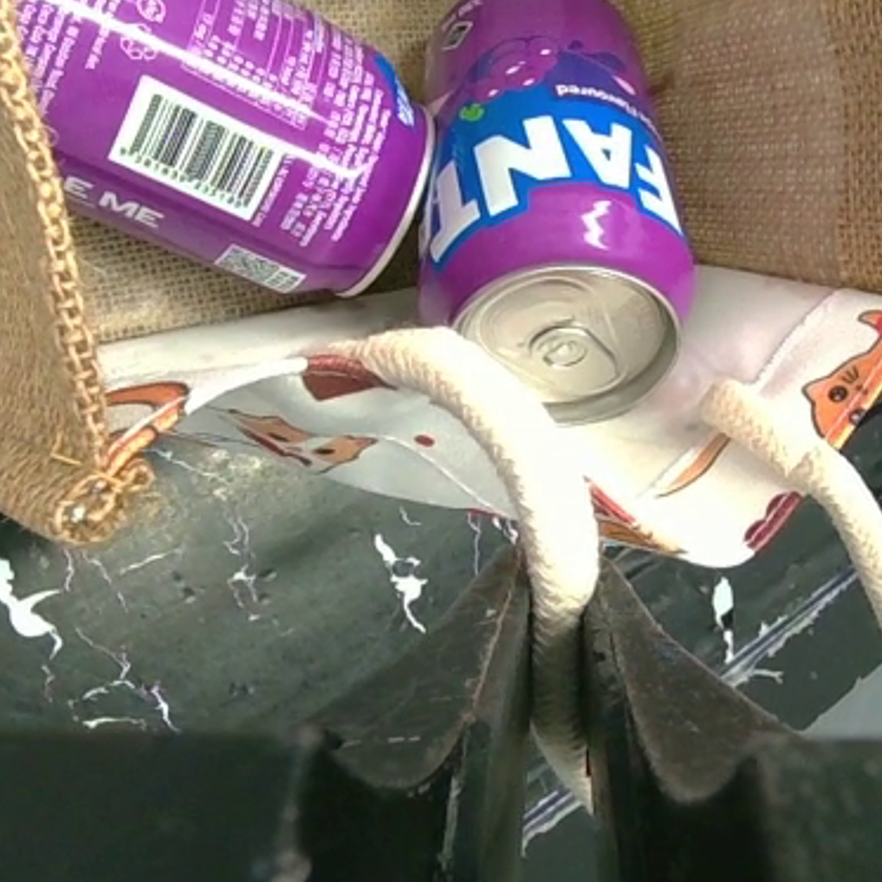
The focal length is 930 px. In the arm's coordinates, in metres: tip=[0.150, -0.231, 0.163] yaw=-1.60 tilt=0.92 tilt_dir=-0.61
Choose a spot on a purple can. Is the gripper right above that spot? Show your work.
Purple can: pixel (223, 126)
Spot straight below the gripper: (268, 461)
Gap right in the picture ≈ -0.027 m
Gap up in the picture ≈ 0.080 m
Picture right, in the arm's axes = (cos(yaw), sin(yaw)) = (cos(-1.60), sin(-1.60)) = (-0.029, -1.000)
Picture up, in the arm's axes = (-sin(yaw), cos(yaw)) = (1.000, -0.029)
Move = gap right · picture right + gap up · picture up = -0.027 · (-0.029, -1.000) + 0.080 · (1.000, -0.029) = (0.081, 0.025) m
New position = tip + move = (0.150, -0.231) + (0.081, 0.025) = (0.231, -0.206) m
Distance to move = √(0.081² + 0.025²) = 0.085 m
Lined up (within 0.02 m)? 0.085 ≥ 0.02, so no
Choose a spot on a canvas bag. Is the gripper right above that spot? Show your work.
Canvas bag: pixel (124, 346)
Spot straight below the gripper: (268, 461)
Gap right in the picture ≈ -0.039 m
Gap up in the picture ≈ 0.034 m
Picture right, in the arm's axes = (cos(yaw), sin(yaw)) = (cos(-1.60), sin(-1.60)) = (-0.029, -1.000)
Picture up, in the arm's axes = (-sin(yaw), cos(yaw)) = (1.000, -0.029)
Move = gap right · picture right + gap up · picture up = -0.039 · (-0.029, -1.000) + 0.034 · (1.000, -0.029) = (0.035, 0.038) m
New position = tip + move = (0.150, -0.231) + (0.035, 0.038) = (0.185, -0.193) m
Distance to move = √(0.035² + 0.038²) = 0.052 m
Lined up (within 0.02 m)? 0.052 ≥ 0.02, so no
